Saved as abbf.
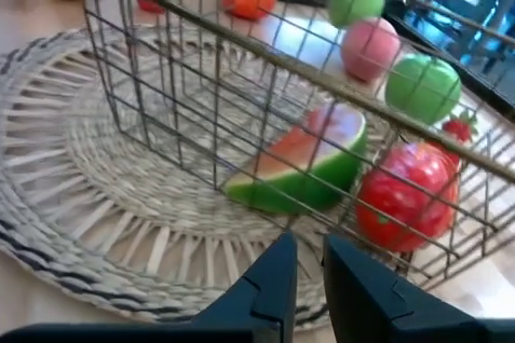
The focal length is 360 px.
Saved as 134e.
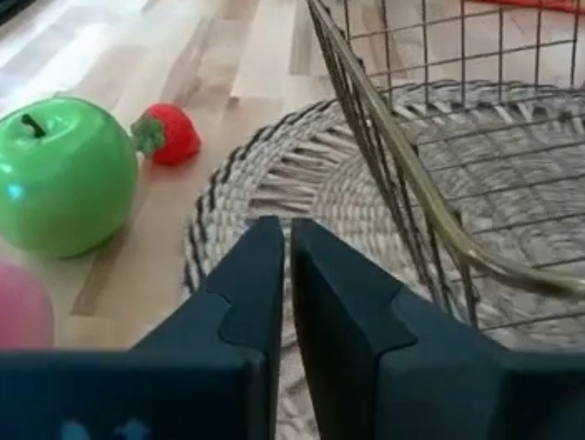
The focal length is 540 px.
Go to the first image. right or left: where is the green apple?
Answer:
right
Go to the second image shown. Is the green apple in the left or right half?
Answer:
left
